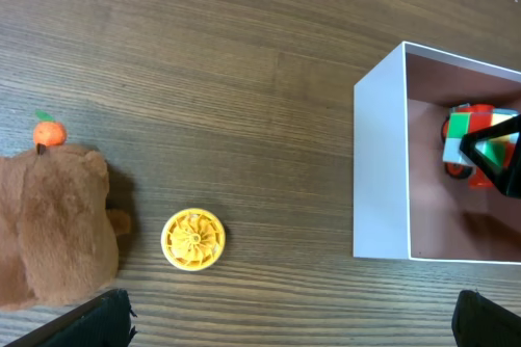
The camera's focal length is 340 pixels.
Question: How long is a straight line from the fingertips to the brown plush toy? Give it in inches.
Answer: approx. 7.0 inches

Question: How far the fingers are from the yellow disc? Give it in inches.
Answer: approx. 7.7 inches

